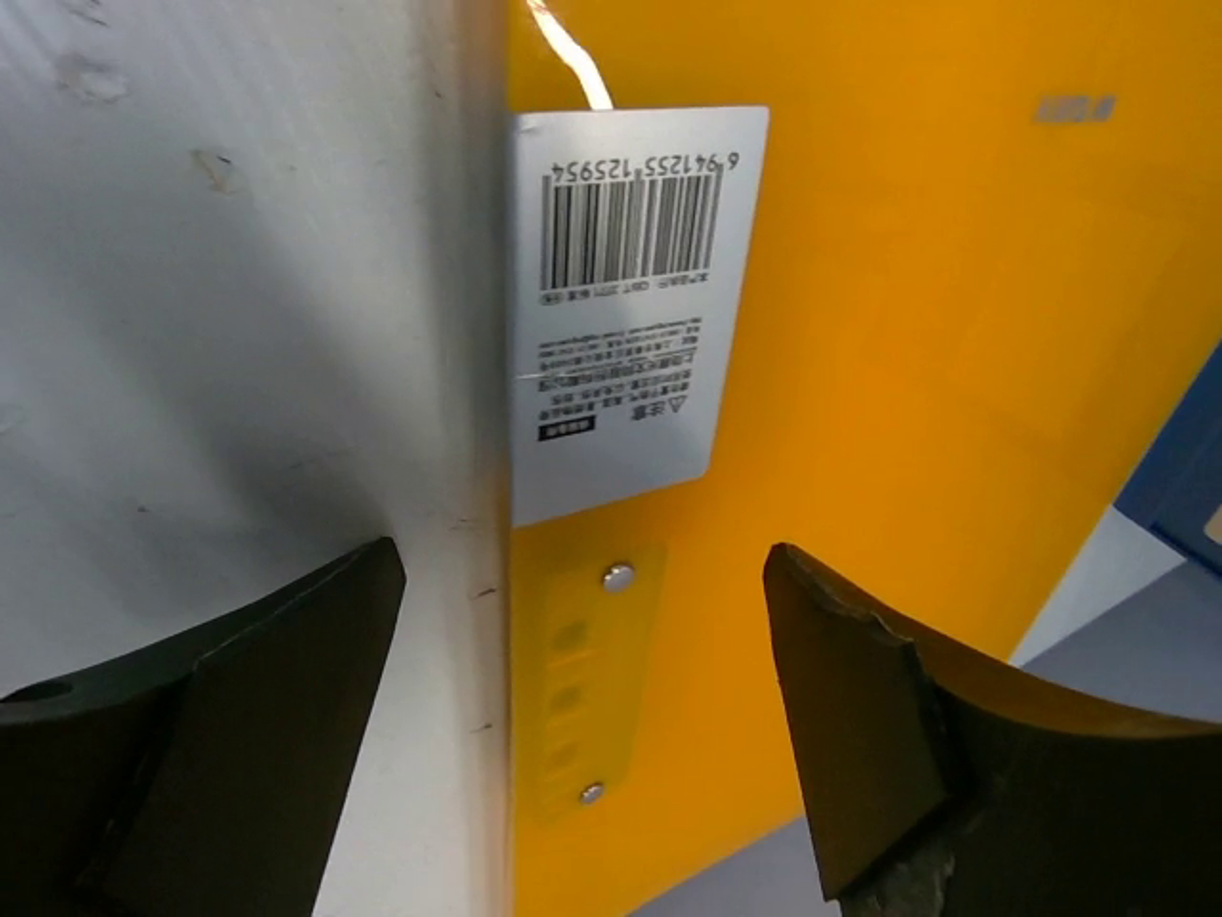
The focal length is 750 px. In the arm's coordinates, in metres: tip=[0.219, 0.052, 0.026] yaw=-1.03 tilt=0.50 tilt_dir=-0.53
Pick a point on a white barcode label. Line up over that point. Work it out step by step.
White barcode label: at (621, 306)
Spot straight below the gripper: (563, 527)
Error right in the image ≈ 0.009 m
Error up in the image ≈ 0.050 m
Image right, in the arm's axes = (cos(yaw), sin(yaw)) = (cos(-1.03), sin(-1.03)) = (0.515, -0.857)
Image up, in the arm's axes = (-sin(yaw), cos(yaw)) = (0.857, 0.515)
Move = error right × image right + error up × image up = 0.009 × (0.515, -0.857) + 0.050 × (0.857, 0.515) = (0.047, 0.018) m
Target = tip + move = (0.219, 0.052) + (0.047, 0.018) = (0.266, 0.070) m
Length of the move = √(0.047² + 0.018²) = 0.050 m
Lined up to begin with (within 0.02 m)? 0.050 ≥ 0.02, so no
